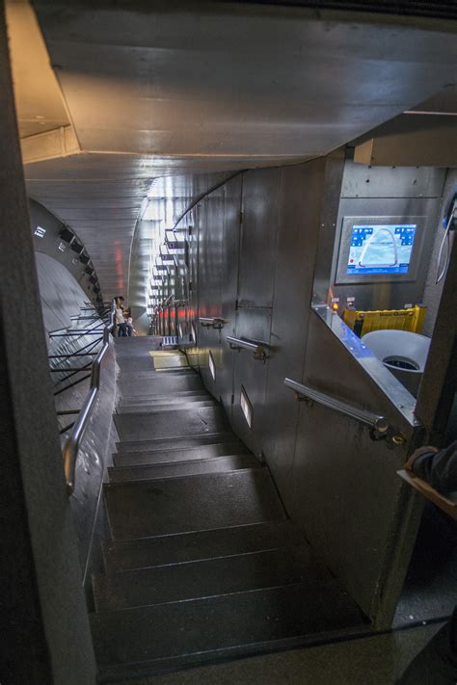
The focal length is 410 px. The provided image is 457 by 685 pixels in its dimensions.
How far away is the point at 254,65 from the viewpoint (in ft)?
3.60

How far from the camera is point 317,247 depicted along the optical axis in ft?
7.86

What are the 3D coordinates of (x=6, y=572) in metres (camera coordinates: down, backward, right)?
(0.61, -1.08, -0.59)

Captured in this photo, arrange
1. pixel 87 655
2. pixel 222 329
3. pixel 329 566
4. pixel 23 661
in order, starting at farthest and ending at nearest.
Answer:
pixel 222 329 → pixel 329 566 → pixel 87 655 → pixel 23 661

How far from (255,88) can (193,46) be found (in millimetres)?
316

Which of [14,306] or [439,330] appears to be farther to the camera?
[439,330]

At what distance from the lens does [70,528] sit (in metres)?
1.40

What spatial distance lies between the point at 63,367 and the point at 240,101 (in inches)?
260

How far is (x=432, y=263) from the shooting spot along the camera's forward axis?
3109 mm

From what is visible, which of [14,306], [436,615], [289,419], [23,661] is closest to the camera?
[14,306]

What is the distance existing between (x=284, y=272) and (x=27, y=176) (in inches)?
81.7

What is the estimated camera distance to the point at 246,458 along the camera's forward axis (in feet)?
12.6

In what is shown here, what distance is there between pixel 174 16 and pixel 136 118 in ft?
2.37

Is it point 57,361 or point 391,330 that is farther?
point 57,361

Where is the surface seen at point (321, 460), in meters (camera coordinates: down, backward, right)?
(0.73, -2.52, 0.58)

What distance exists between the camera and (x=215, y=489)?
330 cm

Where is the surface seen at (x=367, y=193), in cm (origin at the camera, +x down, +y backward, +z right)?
(-104, -284, 97)

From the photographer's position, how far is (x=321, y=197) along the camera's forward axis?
2.31m

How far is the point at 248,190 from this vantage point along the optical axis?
140 inches

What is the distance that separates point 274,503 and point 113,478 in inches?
52.7

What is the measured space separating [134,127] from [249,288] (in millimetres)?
2139

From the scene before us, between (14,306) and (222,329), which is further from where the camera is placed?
(222,329)

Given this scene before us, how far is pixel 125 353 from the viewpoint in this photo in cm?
855
